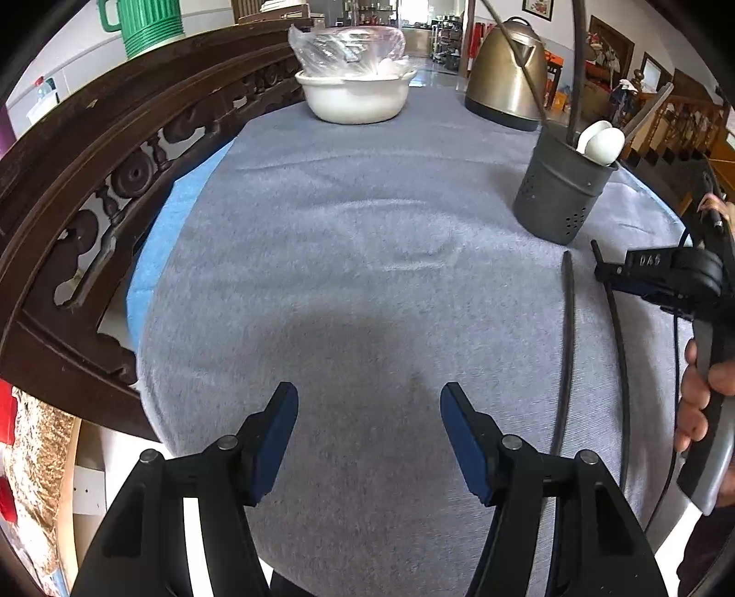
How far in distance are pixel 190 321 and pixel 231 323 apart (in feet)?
0.124

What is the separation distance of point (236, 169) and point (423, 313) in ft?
0.932

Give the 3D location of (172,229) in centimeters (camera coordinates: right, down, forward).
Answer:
(-20.1, -8.8, 23.3)

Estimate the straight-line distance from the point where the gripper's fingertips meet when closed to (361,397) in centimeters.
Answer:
3.2

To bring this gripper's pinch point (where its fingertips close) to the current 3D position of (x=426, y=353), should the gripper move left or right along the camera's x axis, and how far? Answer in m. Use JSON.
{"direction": "right", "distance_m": 0.038}

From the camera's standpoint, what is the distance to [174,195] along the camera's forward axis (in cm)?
26.2

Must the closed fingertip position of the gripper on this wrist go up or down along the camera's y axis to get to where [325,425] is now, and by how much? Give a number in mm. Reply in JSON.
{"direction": "down", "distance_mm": 28}

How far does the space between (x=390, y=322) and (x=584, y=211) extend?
20.1 centimetres

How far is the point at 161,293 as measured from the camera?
0.637 feet

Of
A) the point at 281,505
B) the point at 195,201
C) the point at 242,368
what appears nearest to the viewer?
the point at 281,505

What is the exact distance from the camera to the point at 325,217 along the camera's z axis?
235mm

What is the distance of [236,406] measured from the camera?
15.5cm

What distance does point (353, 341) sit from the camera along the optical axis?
177 mm

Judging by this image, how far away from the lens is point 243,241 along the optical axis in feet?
0.728

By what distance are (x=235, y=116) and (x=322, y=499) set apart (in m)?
0.555

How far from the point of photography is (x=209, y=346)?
174 mm

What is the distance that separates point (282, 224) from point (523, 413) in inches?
9.36

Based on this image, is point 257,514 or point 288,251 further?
point 288,251

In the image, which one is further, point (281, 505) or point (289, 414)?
point (281, 505)

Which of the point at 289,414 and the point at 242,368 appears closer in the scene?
the point at 289,414

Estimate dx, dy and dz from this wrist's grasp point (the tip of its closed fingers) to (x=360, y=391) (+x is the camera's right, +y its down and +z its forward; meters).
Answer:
(-0.003, 0.010, 0.031)

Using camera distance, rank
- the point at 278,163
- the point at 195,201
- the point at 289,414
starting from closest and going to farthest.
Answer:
the point at 289,414 → the point at 195,201 → the point at 278,163

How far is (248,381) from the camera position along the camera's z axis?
163 millimetres

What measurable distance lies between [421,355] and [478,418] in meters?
0.085

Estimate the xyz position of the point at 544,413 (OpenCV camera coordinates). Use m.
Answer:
(0.116, 0.064, 0.149)

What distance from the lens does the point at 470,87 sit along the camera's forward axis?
37.2cm

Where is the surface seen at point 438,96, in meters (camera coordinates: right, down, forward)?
(0.153, -0.463, 0.451)
